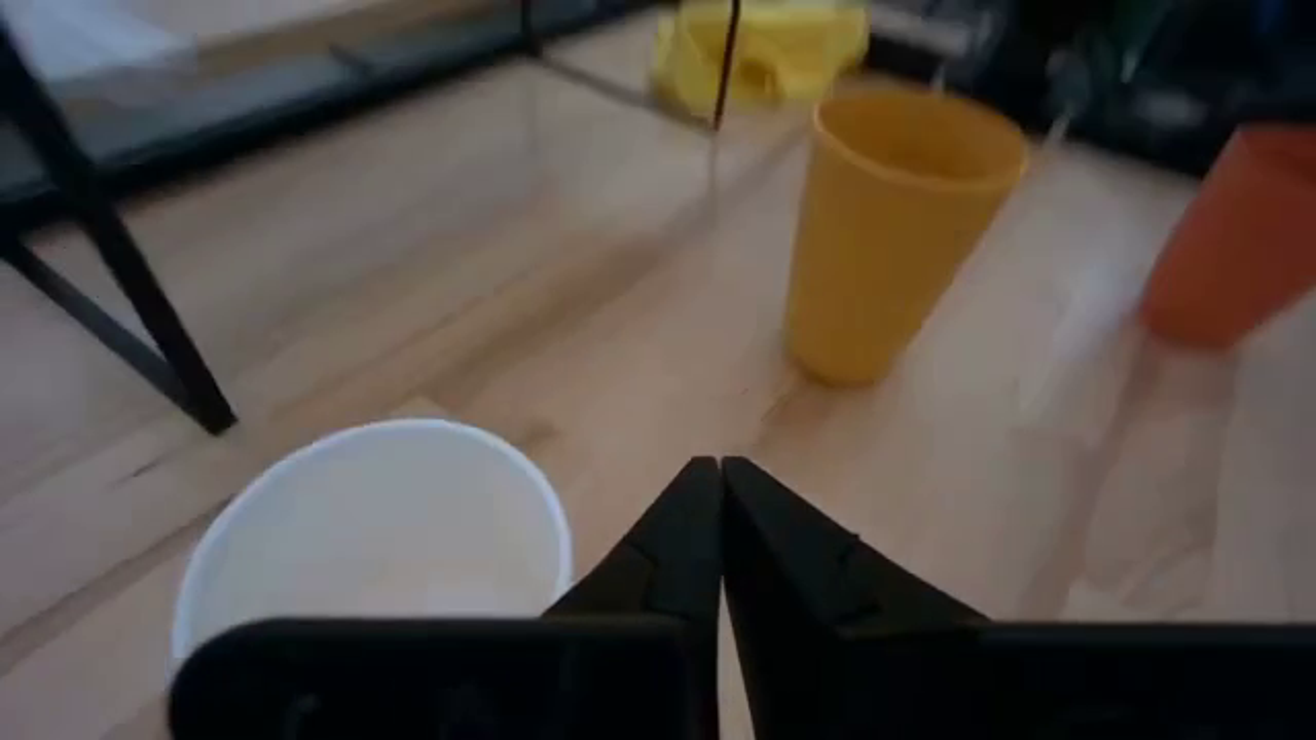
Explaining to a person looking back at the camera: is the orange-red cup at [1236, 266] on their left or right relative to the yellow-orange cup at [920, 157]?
left
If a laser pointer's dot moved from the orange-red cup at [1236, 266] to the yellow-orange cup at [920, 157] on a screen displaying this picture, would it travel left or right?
left
